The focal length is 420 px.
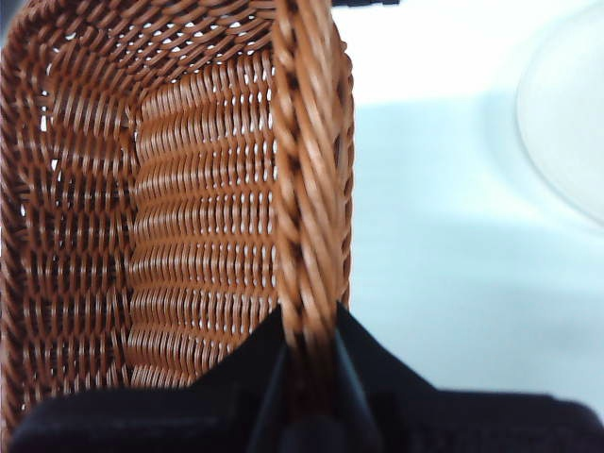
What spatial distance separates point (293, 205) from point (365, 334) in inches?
1.43

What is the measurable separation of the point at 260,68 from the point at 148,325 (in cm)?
15.6

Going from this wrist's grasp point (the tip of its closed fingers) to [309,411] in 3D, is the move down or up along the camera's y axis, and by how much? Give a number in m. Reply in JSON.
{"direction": "down", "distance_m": 0.020}

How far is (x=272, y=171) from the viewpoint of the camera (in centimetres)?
20.2

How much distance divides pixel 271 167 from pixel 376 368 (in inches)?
5.21

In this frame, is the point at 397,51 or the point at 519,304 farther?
the point at 397,51

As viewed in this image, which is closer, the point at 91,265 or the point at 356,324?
the point at 356,324

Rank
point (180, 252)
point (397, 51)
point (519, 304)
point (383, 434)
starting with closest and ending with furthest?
point (383, 434) → point (180, 252) → point (519, 304) → point (397, 51)

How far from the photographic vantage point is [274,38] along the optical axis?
113 millimetres

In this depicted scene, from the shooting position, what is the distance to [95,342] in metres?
0.248

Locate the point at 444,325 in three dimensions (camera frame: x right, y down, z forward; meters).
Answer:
(0.092, 0.068, 0.291)

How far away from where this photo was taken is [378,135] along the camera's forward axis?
1.192 feet

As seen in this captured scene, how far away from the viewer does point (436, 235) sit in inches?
12.43

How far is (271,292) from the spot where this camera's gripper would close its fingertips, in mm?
64

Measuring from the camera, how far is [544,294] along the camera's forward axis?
0.280m

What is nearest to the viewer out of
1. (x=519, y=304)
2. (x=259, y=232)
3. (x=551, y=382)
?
(x=259, y=232)

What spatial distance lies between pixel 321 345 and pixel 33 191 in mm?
202

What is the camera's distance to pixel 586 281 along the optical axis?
0.275 m

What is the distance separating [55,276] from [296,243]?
19.2 cm

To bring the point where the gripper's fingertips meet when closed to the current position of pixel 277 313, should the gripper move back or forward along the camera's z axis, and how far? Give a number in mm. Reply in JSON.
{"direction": "back", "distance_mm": 20}

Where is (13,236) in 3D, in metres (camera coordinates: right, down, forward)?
(-0.154, 0.006, 0.222)

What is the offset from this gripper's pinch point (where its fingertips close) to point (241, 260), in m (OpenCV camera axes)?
(-0.033, -0.008, 0.074)

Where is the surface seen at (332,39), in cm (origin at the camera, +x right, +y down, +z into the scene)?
(0.6, -4.8, 11.1)

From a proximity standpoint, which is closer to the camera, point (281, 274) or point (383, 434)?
point (383, 434)

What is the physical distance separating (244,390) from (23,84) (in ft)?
0.748

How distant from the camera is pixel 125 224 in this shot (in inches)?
10.38

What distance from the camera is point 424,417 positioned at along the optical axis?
56mm
